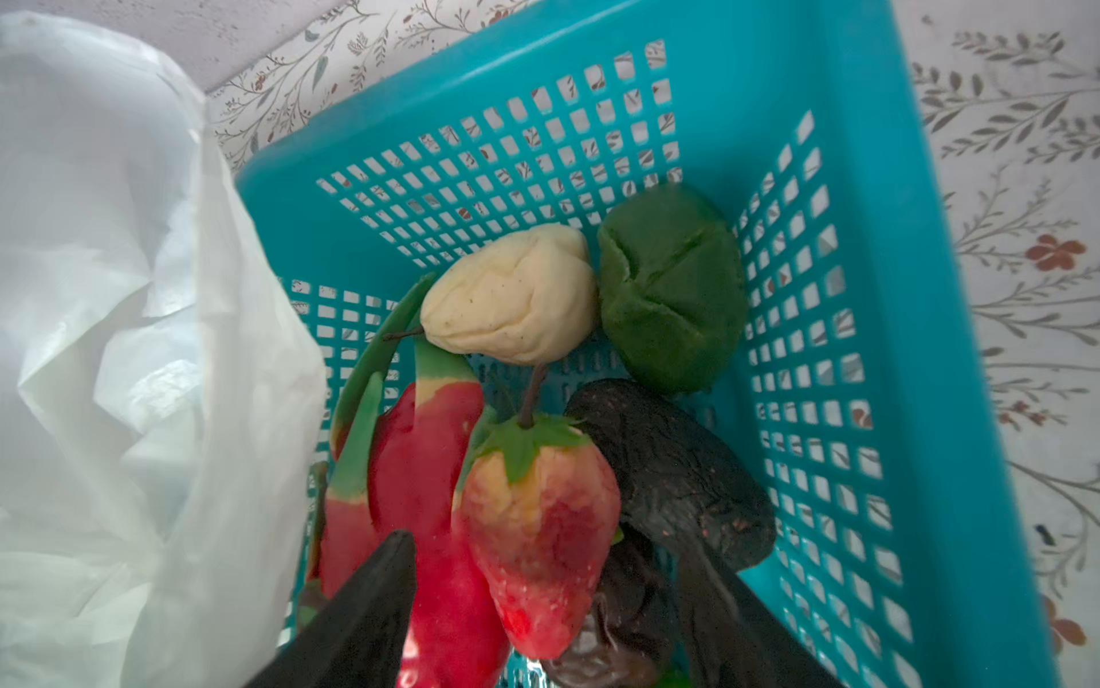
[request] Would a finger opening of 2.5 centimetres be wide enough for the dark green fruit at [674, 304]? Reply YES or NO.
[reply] NO.
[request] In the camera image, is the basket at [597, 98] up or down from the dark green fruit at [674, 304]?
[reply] up
